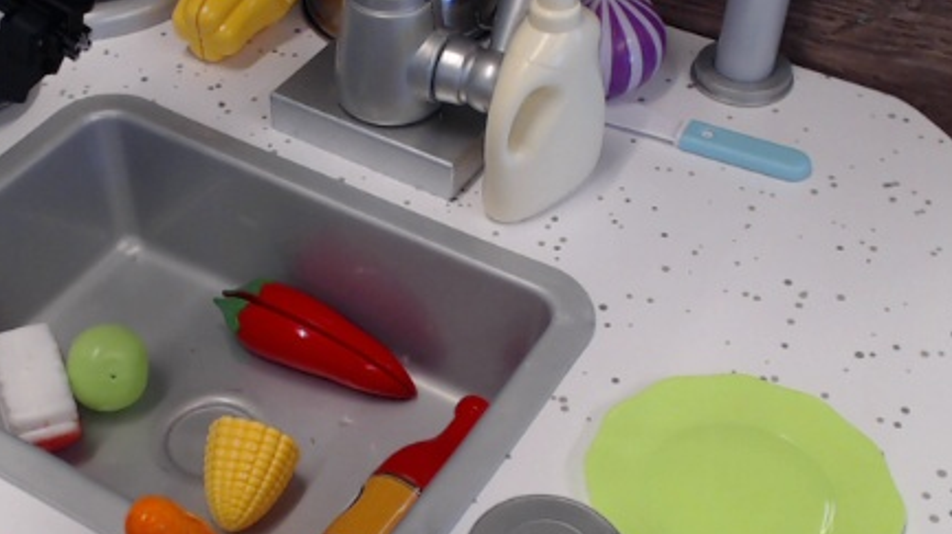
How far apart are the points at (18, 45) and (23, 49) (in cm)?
0.2
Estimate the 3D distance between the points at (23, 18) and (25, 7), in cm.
0.9
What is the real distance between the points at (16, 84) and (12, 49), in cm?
2.0
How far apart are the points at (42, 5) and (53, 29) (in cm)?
1.1
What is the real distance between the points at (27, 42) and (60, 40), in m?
0.01
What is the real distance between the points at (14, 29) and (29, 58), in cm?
1.2
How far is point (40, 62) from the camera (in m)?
0.49
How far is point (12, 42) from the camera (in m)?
0.48
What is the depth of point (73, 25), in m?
0.48
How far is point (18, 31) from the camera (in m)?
0.48
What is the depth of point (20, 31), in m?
0.48
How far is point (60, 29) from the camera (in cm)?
48.0
